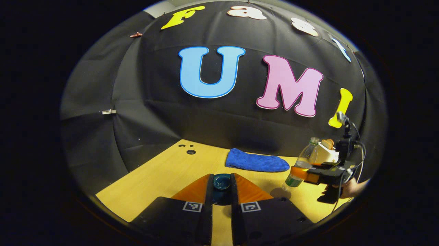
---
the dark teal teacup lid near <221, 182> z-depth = 0.12 m.
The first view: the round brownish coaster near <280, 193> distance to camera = 0.32 m.
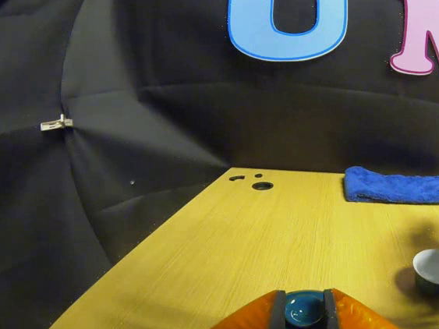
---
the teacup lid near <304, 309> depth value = 0.11 m.
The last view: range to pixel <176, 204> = 0.80 m.
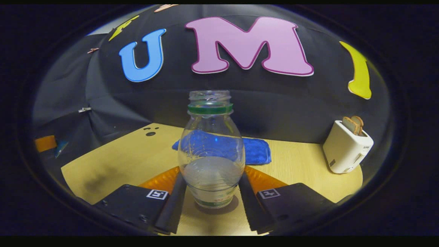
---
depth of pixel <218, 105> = 0.09 m.
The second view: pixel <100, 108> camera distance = 0.66 m.
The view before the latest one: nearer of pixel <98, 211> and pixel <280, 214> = Pixel <280, 214>.
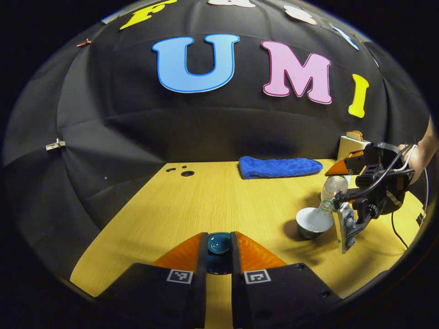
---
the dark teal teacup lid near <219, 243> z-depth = 0.12 m.
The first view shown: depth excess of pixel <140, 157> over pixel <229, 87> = 0.12 m.
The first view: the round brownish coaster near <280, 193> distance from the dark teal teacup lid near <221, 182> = 0.39 m.
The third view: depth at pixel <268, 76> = 0.29 m.
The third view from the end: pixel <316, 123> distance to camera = 0.60 m.
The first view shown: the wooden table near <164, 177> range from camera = 0.36 m.
